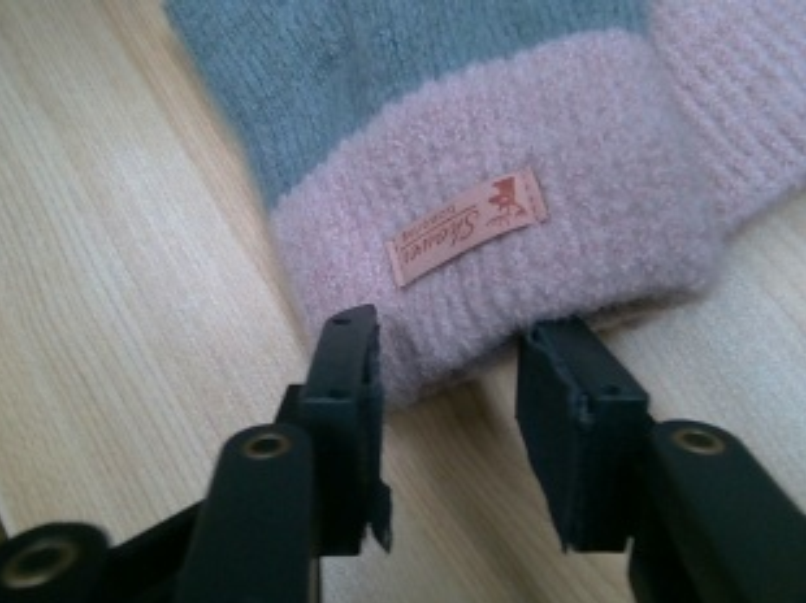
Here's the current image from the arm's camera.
[request] How far off is the small orange label from whoever took this picture (mm)?
[reply] Roughly 109 millimetres.
[request] Quick one: depth of the pink cuff (mm)?
[reply] Roughly 105 millimetres.
[request] What size is the small orange label along its longest edge (mm)?
[reply] Roughly 31 millimetres.
